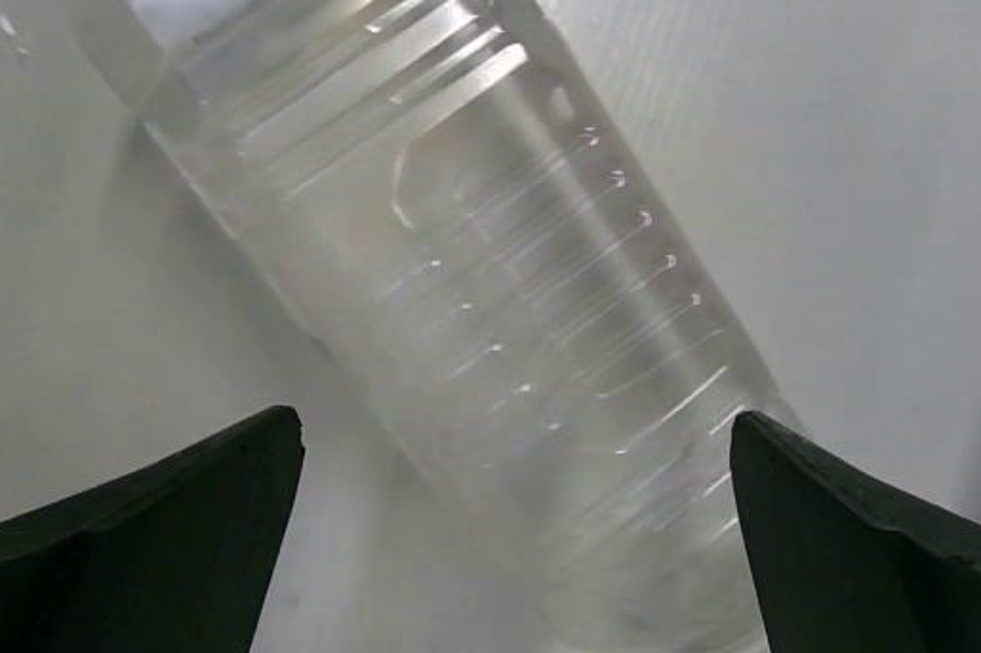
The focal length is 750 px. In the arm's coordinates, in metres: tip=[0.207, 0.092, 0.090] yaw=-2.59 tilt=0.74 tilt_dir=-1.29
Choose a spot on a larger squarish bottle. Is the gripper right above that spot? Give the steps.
Larger squarish bottle: at (330, 48)
Where the gripper would land: (458, 348)
Error right in the image ≈ -0.034 m
Error up in the image ≈ 0.086 m
Image right, in the arm's axes = (cos(yaw), sin(yaw)) = (cos(-2.59), sin(-2.59)) = (-0.852, -0.524)
Image up, in the arm's axes = (-sin(yaw), cos(yaw)) = (0.524, -0.852)
Move = error right × image right + error up × image up = -0.034 × (-0.852, -0.524) + 0.086 × (0.524, -0.852) = (0.074, -0.055) m
New position = tip + move = (0.207, 0.092) + (0.074, -0.055) = (0.281, 0.037) m
Distance to move = √(0.074² + (-0.055)²) = 0.092 m
Lined up (within 0.02 m)? 0.092 ≥ 0.02, so no
